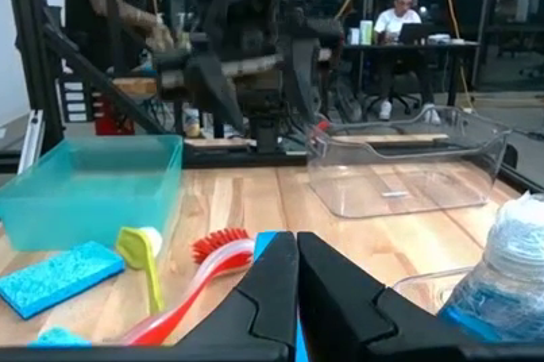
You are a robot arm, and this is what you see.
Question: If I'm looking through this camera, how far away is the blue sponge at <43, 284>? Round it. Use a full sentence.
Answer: The blue sponge at <43, 284> is at a depth of 16 in.

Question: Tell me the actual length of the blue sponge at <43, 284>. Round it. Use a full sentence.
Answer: Judging from the image, the blue sponge at <43, 284> is about 4 in long.

